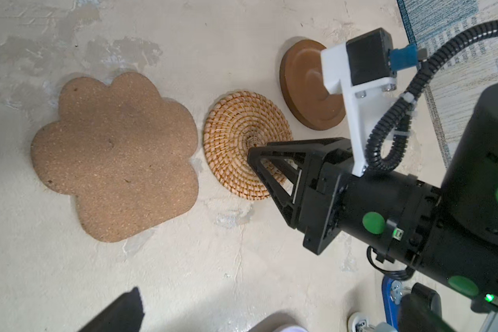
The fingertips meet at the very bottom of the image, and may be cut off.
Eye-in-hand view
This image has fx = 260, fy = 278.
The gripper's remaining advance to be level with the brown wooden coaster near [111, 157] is 12.4 centimeters.
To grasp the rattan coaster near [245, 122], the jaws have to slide left.
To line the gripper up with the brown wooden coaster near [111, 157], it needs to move 12.0 centimeters left.
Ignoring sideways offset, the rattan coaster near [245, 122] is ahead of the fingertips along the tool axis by 20.2 centimeters.
